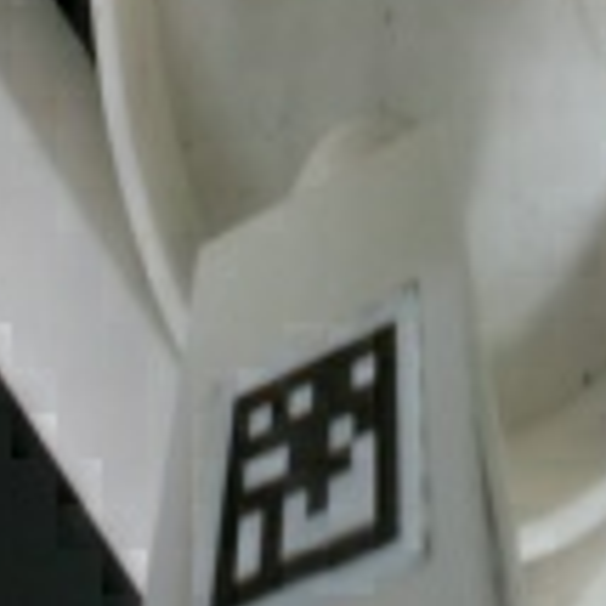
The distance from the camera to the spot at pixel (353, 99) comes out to 0.146 metres.
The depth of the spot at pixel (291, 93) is 0.147 metres.
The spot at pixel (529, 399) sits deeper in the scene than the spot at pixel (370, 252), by 0.042 metres.
